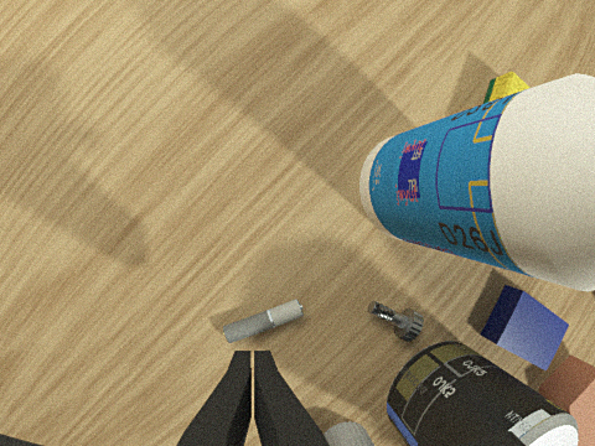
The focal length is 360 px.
Are my fingertips within 4cm of the battery? (yes/no) -> no
Which ways, and how much each, should the gripper shift so its fingertips land on the bottle? Reply in plain English. -> 6.7cm to the right, 7.5cm up and 5.7cm back in the hand's frame.
Would lining up on the block at (524, 327) mean heading right? (yes/no) -> yes
Move the jaws to point at the block at (577, 395): how far each way? Reply in plain English. -> 25.7cm to the right and 8.0cm down to line up with the block at (577, 395).
how far ahead along the gripper direction is the block at (577, 395)
Answer in a sentence. -> I'd say 3.8cm.
The can closer than 5cm to the fingertips? (yes/no) -> no
Identify whether the bolt is left or right of the gripper in the image. Tell me briefly. -> The bolt? right.
